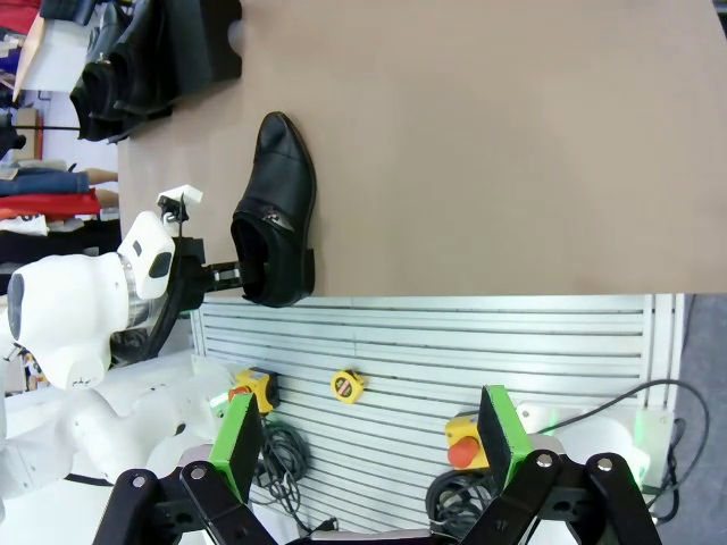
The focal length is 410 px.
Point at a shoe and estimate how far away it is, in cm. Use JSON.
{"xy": [270, 218], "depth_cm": 51.6}
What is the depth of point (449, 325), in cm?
62.9
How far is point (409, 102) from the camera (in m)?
0.466
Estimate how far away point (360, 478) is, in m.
0.779
